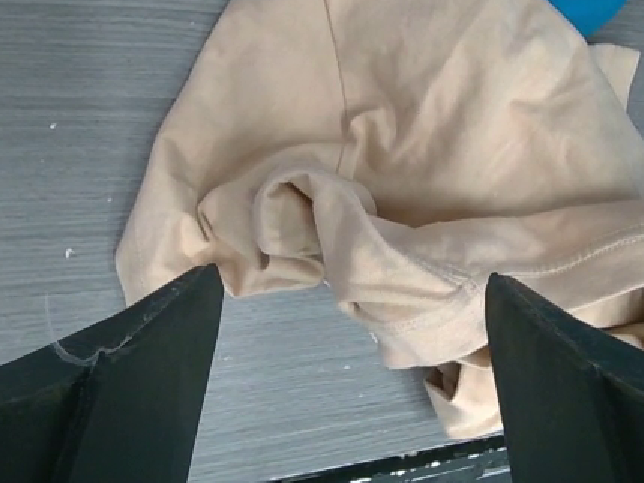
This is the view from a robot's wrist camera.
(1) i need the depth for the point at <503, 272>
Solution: 257mm
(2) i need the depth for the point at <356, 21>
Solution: 298mm
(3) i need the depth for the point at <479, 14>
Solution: 272mm
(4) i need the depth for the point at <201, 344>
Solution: 136mm
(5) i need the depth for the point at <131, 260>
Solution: 308mm
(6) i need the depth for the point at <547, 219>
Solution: 294mm
